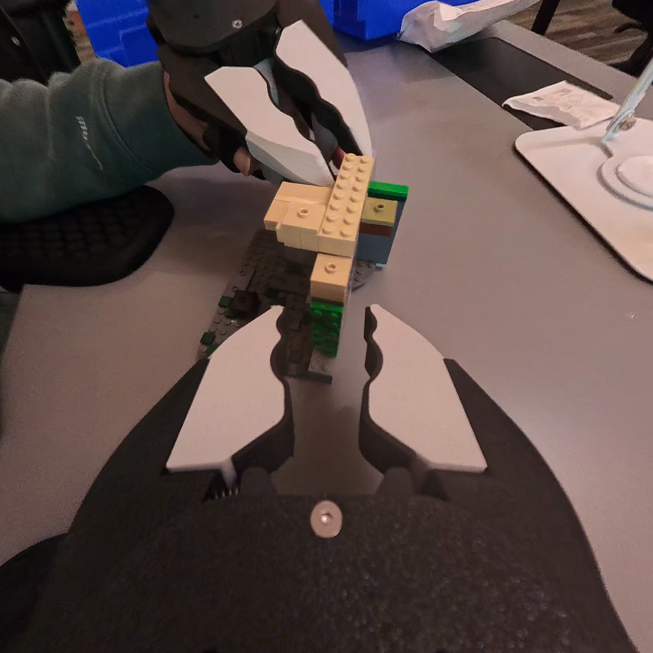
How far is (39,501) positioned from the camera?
0.160 meters

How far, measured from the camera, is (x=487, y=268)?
0.228 meters

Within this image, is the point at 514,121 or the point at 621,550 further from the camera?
the point at 514,121

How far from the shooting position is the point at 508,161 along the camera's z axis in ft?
0.979

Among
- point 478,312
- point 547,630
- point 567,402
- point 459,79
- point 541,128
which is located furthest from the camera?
point 459,79

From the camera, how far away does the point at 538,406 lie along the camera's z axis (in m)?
0.172

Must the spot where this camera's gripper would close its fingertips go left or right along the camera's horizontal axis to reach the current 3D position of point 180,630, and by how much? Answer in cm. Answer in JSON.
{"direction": "left", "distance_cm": 2.0}

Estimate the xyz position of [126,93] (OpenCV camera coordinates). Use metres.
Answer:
(-0.152, -0.178, 0.209)

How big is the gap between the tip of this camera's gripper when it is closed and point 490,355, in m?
0.126

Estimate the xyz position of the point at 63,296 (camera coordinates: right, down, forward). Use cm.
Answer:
(-22.9, -2.6, 23.8)

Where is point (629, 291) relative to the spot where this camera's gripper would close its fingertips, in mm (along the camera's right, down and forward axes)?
(231, -18, 65)

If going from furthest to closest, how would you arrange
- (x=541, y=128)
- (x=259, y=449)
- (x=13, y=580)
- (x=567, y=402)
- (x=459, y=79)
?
(x=459, y=79), (x=541, y=128), (x=567, y=402), (x=13, y=580), (x=259, y=449)

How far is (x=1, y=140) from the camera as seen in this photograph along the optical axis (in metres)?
0.219

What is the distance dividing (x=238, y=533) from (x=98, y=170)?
316 mm

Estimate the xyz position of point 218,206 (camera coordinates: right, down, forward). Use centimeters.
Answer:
(-11.4, -12.6, 28.9)

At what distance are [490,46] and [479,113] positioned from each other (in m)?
0.226

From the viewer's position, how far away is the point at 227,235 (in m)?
0.266

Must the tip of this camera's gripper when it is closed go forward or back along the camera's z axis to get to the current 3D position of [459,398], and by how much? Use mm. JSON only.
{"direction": "back", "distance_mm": 66}

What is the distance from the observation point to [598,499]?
147mm

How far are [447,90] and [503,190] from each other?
9.01 inches

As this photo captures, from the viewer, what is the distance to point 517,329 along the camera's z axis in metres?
0.199

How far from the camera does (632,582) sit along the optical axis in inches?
5.11

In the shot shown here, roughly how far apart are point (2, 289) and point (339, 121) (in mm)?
331

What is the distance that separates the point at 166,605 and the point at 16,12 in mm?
1309

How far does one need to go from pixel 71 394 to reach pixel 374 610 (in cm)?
24.2

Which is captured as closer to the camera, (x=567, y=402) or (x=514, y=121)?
(x=567, y=402)
